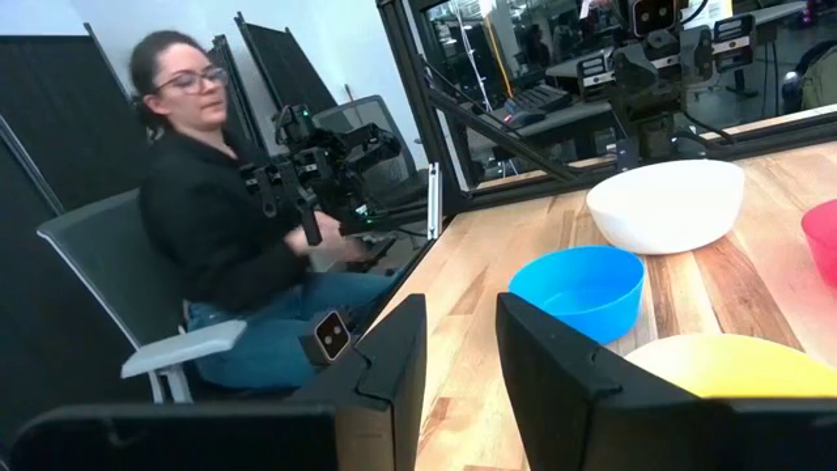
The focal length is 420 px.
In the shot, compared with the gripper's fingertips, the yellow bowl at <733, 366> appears lower.
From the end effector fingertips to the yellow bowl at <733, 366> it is 23.7 cm.
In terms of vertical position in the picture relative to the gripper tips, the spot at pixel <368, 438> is further down.
